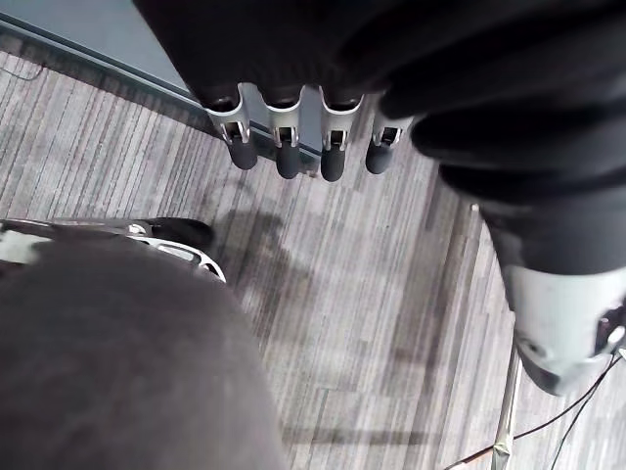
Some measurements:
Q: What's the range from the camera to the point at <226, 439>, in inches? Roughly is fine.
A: 3
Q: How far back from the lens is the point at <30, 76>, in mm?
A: 495
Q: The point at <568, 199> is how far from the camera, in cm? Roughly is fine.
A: 6
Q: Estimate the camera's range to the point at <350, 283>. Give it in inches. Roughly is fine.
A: 28
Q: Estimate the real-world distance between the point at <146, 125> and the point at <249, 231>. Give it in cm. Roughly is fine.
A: 27
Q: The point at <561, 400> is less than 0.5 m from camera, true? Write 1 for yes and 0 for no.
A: 0
